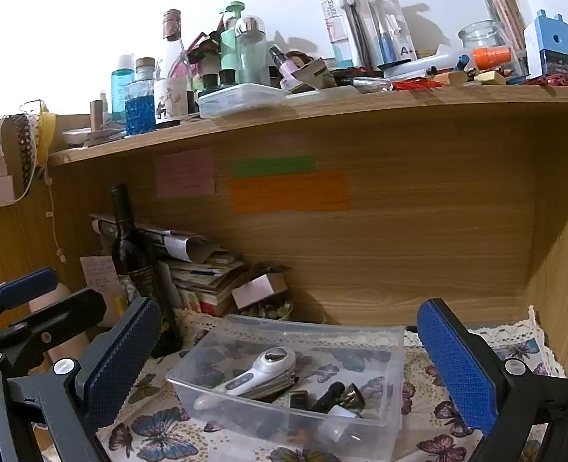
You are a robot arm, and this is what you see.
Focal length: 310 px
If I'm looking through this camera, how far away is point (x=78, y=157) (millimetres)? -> Around 365 millimetres
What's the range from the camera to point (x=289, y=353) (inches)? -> Around 15.5 inches
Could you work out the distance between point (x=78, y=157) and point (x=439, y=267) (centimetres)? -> Around 58.0 centimetres
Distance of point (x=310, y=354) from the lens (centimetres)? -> Around 43.8 centimetres
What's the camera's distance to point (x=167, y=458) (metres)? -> Around 0.257 metres
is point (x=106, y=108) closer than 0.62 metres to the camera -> Yep
